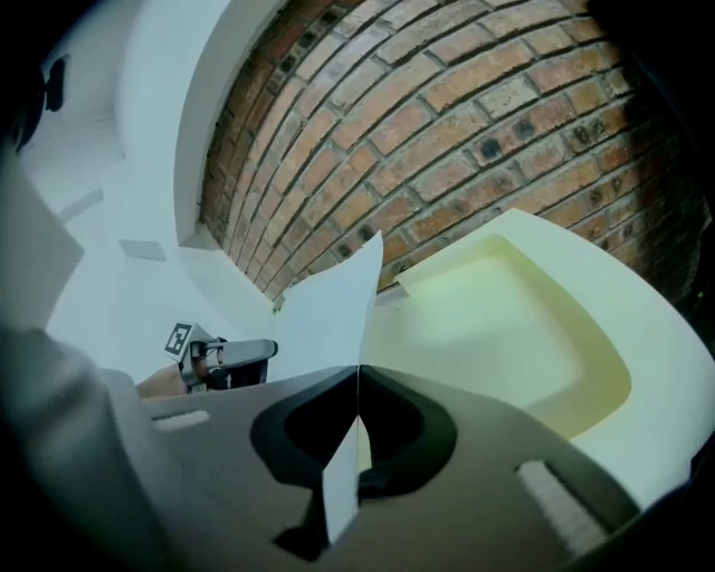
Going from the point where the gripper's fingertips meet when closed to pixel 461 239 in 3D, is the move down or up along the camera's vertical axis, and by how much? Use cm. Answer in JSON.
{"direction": "up", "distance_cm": 12.4}

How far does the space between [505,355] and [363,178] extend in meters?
0.36

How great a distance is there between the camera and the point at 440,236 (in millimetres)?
312

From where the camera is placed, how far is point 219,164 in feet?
1.25

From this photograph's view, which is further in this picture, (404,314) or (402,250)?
(402,250)

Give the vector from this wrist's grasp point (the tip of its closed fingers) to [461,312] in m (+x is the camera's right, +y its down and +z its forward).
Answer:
(0.155, -0.010, 0.115)

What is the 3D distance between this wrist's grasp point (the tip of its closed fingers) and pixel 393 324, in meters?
0.22

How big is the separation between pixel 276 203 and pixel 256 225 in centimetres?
13.3

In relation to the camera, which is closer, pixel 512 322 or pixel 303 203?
pixel 512 322

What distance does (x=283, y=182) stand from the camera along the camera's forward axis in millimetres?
361

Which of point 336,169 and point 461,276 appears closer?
point 461,276

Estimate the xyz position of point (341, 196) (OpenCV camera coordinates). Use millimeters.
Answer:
(-40, -186, 337)

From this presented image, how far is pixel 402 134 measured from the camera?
0.753 ft

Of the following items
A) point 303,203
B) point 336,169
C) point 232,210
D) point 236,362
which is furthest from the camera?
point 232,210

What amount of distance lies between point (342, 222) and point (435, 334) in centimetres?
29.9

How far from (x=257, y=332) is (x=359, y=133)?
29.90 inches

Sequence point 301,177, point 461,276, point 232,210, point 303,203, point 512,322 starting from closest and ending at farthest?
point 512,322
point 461,276
point 301,177
point 303,203
point 232,210

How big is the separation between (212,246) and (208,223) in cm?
10.4

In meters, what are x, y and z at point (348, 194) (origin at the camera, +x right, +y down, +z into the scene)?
(-0.025, -0.185, 0.330)

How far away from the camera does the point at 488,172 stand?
0.698ft

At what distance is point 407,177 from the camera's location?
271mm

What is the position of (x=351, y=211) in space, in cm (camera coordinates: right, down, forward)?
(-1.9, -15.5, 35.1)

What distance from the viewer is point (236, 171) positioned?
380 millimetres

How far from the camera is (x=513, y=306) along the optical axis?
161 mm

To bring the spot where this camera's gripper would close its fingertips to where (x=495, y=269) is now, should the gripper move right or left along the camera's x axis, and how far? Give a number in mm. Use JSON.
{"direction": "right", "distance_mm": 213}

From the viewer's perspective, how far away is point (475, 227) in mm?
274

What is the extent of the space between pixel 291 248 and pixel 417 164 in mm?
397
